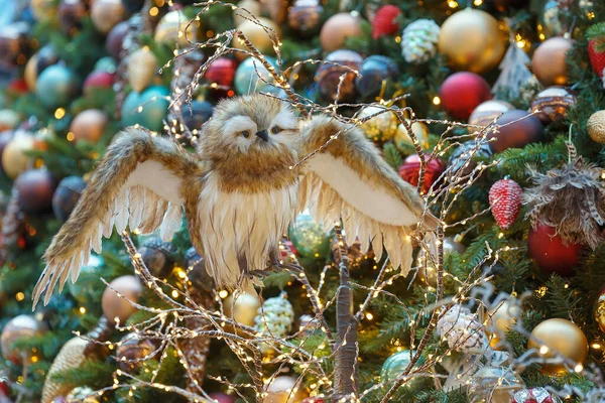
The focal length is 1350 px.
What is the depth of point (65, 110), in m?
2.869
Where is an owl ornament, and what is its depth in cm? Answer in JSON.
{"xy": [239, 193], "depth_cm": 166.0}
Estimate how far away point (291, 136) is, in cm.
168.4
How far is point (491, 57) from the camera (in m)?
2.258
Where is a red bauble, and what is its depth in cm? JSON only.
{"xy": [553, 251], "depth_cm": 189.7}
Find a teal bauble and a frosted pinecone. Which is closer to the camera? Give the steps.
Teal bauble: pixel (87, 281), depth ≈ 226.9 cm
Frosted pinecone: pixel (462, 330), depth ≈ 169.5 cm
Comparison: 169.5 < 226.9
Closer to the camera: frosted pinecone
